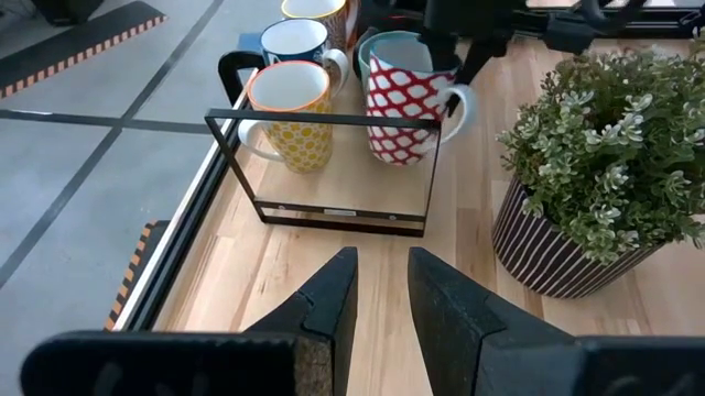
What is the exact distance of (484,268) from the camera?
1.303ft

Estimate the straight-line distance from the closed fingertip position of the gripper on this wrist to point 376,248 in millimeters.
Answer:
317

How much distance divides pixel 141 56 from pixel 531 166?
2829mm

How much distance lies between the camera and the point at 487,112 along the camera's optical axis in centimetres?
54.5

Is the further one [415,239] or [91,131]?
[91,131]

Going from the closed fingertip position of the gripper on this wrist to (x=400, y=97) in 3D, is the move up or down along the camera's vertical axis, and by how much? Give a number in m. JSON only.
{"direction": "up", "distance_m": 0.112}

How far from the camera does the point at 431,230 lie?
432mm

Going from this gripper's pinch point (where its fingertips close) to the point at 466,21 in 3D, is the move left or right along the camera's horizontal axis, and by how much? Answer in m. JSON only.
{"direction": "right", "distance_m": 0.072}

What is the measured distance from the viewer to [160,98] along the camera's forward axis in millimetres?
2110

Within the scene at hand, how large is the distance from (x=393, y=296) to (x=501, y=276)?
0.120m

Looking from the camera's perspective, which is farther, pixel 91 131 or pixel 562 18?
pixel 91 131

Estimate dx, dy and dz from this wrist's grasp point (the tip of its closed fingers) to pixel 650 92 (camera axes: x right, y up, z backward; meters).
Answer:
(0.180, 0.089, -0.117)

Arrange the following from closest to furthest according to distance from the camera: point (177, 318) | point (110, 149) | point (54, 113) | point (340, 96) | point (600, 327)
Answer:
point (600, 327)
point (177, 318)
point (340, 96)
point (110, 149)
point (54, 113)

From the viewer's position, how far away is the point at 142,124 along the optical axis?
197.3 centimetres

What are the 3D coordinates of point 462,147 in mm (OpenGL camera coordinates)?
(152, 76, -506)

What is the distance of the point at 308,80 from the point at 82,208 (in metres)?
1.756

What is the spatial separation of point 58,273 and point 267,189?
5.050ft

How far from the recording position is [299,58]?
0.415 m

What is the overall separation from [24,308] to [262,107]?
64.52 inches

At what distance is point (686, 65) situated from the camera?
0.234 meters

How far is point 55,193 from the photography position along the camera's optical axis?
5.627 ft

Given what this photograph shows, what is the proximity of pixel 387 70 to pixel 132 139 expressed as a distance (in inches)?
79.88

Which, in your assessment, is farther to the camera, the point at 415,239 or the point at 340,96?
the point at 340,96

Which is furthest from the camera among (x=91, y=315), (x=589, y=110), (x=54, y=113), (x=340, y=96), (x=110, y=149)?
(x=54, y=113)

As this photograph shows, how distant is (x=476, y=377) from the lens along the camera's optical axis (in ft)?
0.199

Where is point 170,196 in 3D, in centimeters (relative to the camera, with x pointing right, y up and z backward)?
(-86.0, 2.4, -165.1)

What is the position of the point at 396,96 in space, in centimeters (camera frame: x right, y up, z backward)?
(3.7, 9.5, -32.0)
